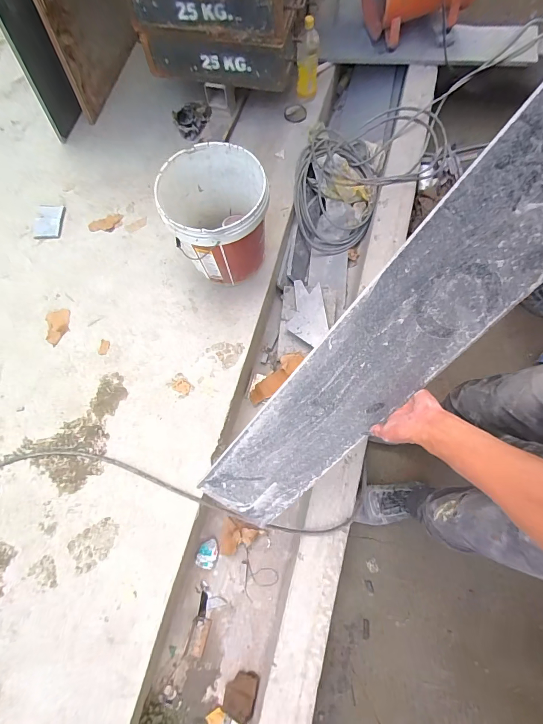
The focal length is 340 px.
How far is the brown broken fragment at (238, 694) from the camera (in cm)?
96.8
